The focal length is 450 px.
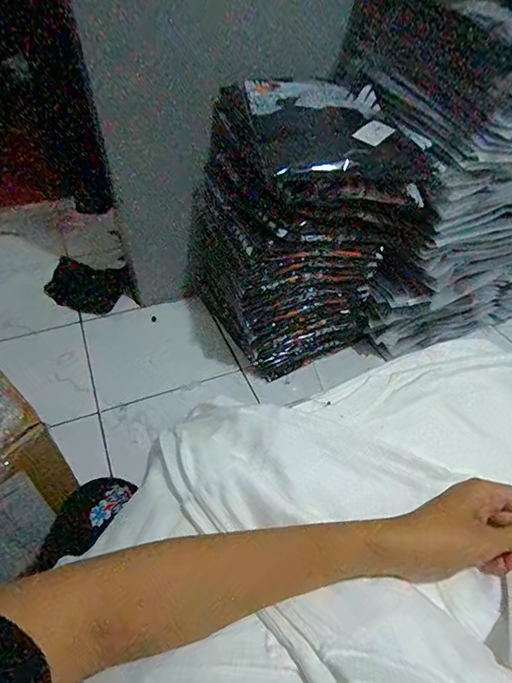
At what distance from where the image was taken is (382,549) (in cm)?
32.0

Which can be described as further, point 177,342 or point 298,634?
point 177,342

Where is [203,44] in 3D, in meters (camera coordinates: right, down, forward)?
(-0.077, -0.434, 0.677)

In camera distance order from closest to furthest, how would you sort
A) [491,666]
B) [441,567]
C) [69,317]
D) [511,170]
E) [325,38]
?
[491,666] → [441,567] → [511,170] → [325,38] → [69,317]

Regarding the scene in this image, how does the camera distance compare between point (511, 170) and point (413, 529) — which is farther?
point (511, 170)

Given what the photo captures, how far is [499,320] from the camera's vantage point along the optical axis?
101.5 cm

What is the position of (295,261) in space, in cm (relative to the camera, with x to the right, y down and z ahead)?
(6.9, -13.6, 78.0)

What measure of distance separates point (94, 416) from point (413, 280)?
66.2cm

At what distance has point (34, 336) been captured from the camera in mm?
1007

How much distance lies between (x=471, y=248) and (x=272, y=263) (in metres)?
0.374

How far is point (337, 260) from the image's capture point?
2.632 ft

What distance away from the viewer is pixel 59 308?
1.128 m

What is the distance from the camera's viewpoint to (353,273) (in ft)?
2.730

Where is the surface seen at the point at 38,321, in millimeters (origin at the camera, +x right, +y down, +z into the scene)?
(-546, -46, 1133)

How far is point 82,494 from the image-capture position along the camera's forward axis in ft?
1.863

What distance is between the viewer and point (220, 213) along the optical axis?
0.917m

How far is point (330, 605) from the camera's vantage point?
0.315 meters

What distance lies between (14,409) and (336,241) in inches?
21.51

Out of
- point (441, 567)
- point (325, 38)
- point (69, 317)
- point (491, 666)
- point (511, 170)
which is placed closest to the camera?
point (491, 666)

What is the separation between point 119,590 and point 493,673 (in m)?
0.254

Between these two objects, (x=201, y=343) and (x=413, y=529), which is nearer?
(x=413, y=529)

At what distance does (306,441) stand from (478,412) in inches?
7.44

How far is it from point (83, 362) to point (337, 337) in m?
0.542
